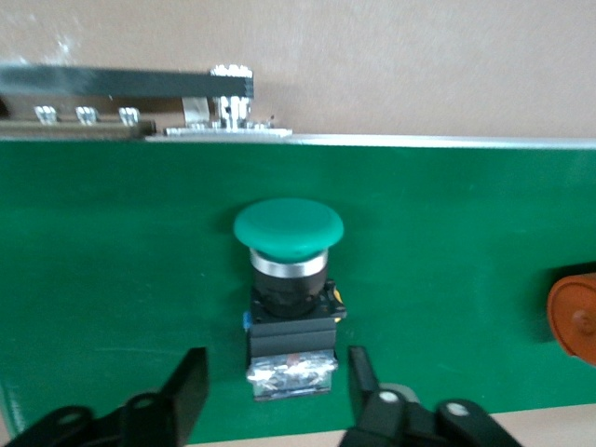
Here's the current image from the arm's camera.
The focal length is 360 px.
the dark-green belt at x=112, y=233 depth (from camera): 13.9 centimeters.
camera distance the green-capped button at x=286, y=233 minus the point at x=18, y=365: -2.9 centimeters.
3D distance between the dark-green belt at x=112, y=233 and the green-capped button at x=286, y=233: 6.9 centimeters.
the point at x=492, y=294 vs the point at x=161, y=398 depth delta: 5.8 centimeters.
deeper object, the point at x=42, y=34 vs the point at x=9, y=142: The point at x=42, y=34.
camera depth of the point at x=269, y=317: 13.7 centimeters.
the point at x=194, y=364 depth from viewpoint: 14.0 centimeters.
